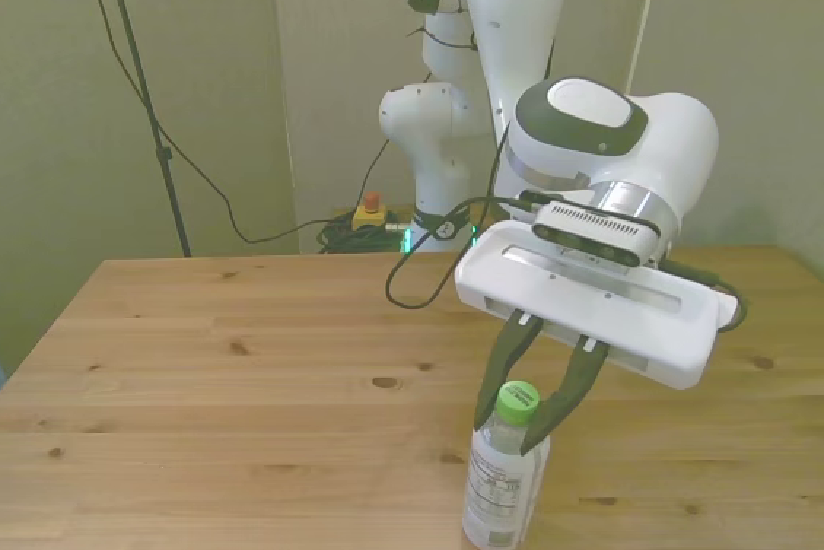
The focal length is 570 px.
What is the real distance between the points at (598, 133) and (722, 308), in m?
0.166
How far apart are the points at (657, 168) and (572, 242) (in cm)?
8.8
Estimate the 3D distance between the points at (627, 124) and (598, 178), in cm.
4.8
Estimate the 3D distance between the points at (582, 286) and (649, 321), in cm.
5.5
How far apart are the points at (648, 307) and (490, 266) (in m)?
0.123
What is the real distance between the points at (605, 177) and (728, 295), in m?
0.130
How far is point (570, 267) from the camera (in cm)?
45.7
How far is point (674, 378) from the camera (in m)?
0.400
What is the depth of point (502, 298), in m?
0.459
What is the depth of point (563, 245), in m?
0.468
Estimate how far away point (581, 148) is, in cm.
47.1
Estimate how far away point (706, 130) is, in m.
0.477
